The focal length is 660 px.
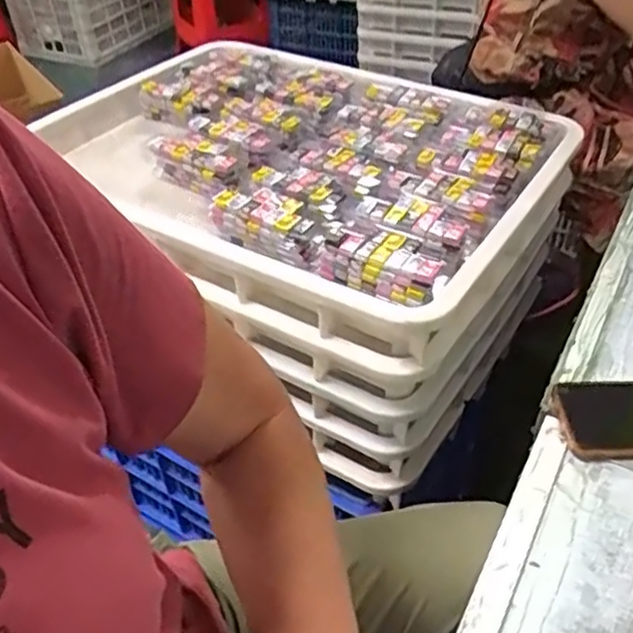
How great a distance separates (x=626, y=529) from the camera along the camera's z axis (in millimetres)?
507

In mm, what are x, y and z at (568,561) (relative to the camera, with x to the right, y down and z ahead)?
(187, 182, 494)

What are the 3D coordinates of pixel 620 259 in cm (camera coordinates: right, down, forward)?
(33.7, -6.3, 73.5)

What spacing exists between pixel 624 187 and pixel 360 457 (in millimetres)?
645

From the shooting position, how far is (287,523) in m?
0.36

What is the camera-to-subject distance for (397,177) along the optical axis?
760 millimetres

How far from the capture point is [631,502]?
0.53 m

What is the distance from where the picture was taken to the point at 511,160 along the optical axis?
0.78 m

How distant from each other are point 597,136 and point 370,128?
429mm

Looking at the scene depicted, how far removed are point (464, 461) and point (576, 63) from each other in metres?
0.67

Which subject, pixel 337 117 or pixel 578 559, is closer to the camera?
pixel 578 559

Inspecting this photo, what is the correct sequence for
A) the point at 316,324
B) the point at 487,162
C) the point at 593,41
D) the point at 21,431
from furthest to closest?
the point at 593,41 → the point at 487,162 → the point at 316,324 → the point at 21,431

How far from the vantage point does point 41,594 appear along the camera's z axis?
0.750ft

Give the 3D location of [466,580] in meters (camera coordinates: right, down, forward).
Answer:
(0.120, 0.211, 0.530)

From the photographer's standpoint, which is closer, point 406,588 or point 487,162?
point 406,588

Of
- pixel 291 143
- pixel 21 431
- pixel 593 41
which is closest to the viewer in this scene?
pixel 21 431

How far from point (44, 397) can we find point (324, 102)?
0.74 m

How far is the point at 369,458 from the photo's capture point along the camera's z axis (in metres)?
0.75

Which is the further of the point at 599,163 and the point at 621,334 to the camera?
the point at 599,163

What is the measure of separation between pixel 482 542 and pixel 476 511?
3.5 centimetres

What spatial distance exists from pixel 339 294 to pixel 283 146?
1.052ft

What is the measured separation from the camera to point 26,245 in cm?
24.8

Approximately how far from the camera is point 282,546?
14.32 inches
